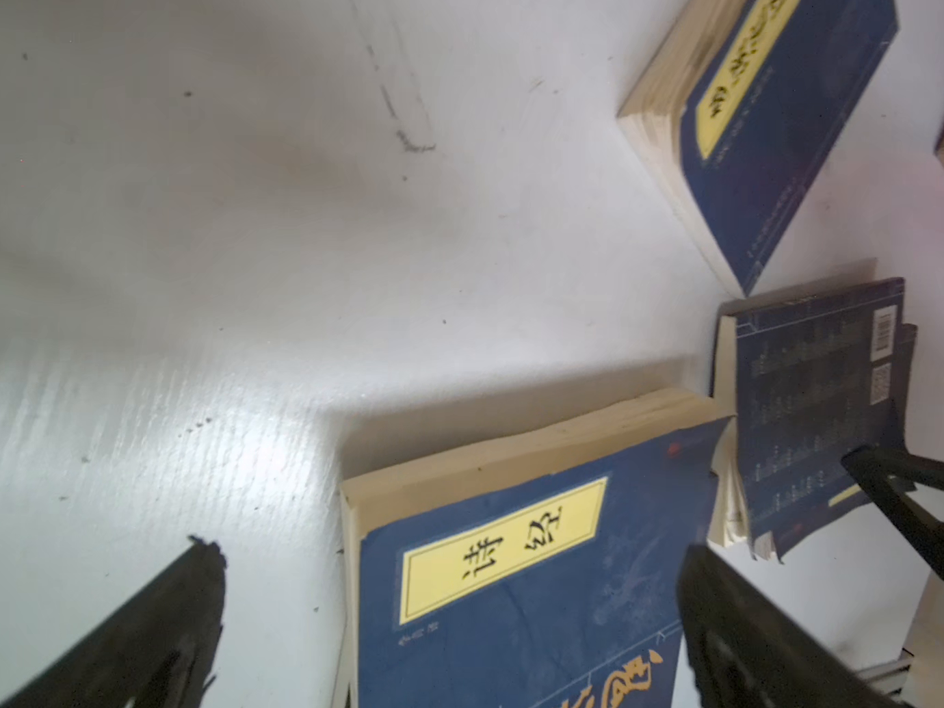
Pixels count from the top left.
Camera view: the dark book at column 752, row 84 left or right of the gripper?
right
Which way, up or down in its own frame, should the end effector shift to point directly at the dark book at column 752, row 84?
up
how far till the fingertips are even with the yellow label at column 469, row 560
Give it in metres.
0.048
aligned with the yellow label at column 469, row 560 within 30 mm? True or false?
False
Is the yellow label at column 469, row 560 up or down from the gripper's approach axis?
down
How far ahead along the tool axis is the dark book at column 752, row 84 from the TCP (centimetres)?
17.0
